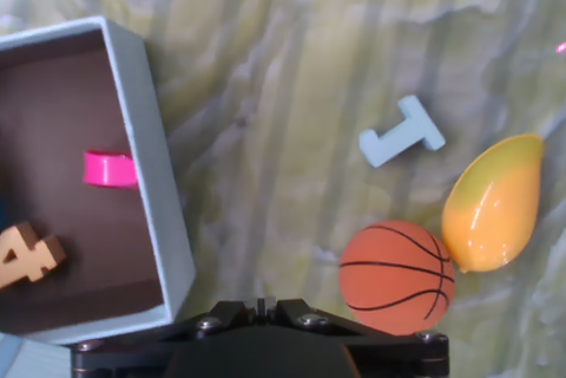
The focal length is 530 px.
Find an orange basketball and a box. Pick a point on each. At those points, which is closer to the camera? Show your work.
Orange basketball: at (396, 264), depth ~ 26.1 cm
Box: at (50, 86), depth ~ 30.8 cm
Depths: 26.1 < 30.8
Answer: orange basketball
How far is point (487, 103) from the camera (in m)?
0.308
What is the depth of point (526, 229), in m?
0.282
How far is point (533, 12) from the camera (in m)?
0.304
